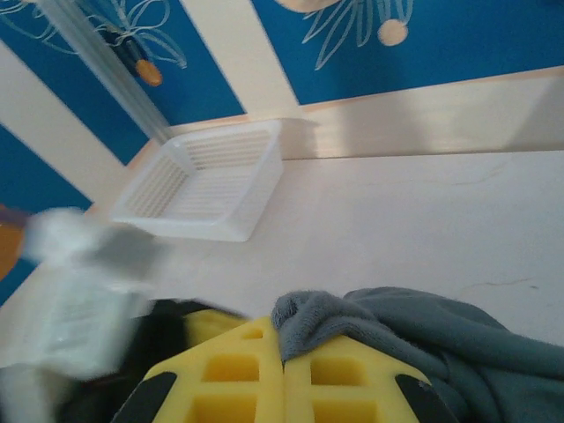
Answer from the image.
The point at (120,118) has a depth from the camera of 77.3 cm.
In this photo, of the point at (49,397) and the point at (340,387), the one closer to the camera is the point at (340,387).
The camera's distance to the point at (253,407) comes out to 5.7 cm.
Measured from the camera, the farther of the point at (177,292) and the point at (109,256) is the point at (177,292).
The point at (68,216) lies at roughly 13.0 cm from the camera.
